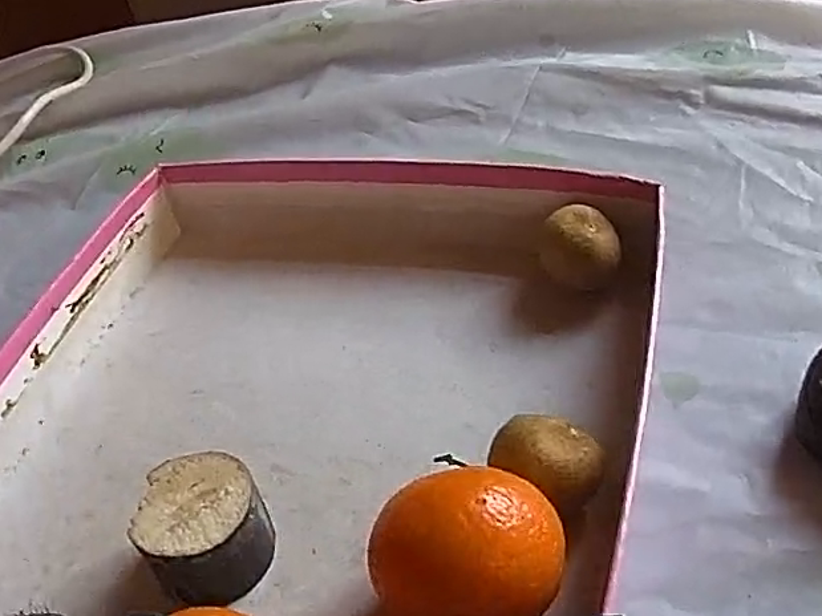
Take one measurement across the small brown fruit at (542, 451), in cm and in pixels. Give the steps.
Physical size ≈ 2.6 cm
Endpoints: (505, 425), (596, 489)
Apparent size = √((596 − 505)² + (489 − 425)²) = 111 px
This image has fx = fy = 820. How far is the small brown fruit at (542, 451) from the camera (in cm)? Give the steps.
Distance from the camera = focal length × physical size ÷ apparent size = 820 × 2.6 ÷ 111 = 19.2 cm
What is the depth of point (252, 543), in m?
0.191
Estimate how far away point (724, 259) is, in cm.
24.7
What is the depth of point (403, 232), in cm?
27.2
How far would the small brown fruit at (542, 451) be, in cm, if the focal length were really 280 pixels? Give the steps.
Distance from the camera = focal length × physical size ÷ apparent size = 280 × 2.6 ÷ 111 = 6.6 cm
